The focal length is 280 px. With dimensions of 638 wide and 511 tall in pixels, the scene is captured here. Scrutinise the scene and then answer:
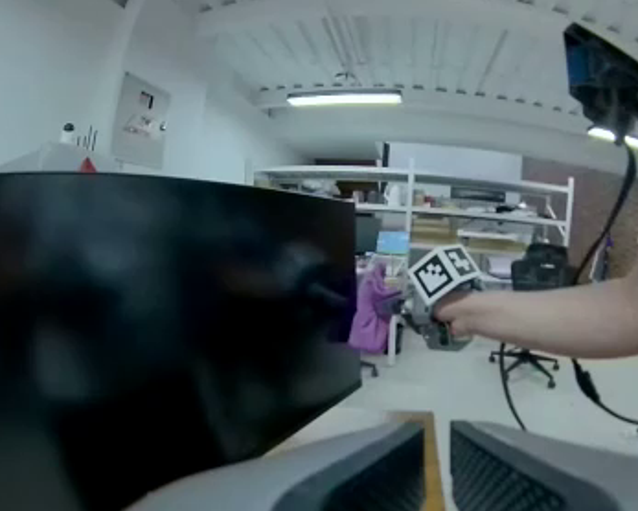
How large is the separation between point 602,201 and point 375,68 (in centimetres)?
377.2

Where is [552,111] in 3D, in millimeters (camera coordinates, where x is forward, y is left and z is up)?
(2291, -2482, 1802)

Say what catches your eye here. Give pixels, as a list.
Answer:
- screen (81, 337)

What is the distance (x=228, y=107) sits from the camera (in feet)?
9.432

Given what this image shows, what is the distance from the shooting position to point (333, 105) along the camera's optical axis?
133.18 inches

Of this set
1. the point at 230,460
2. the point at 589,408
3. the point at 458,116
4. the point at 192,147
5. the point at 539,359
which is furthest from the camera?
the point at 458,116

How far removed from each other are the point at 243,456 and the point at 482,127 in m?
3.645

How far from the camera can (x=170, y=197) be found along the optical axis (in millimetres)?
279

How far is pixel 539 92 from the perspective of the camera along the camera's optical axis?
2106mm

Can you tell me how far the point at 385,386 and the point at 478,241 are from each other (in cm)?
171.1

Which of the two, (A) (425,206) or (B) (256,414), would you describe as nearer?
(B) (256,414)

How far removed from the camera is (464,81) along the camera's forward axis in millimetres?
2379

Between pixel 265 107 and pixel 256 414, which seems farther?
pixel 265 107

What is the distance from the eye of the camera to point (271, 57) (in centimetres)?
258.3

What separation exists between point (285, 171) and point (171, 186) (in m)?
3.072

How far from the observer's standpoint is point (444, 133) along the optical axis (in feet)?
9.784

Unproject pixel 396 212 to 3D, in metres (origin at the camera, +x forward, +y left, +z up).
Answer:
(2.905, -0.799, 0.476)

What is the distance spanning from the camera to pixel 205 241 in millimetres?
303
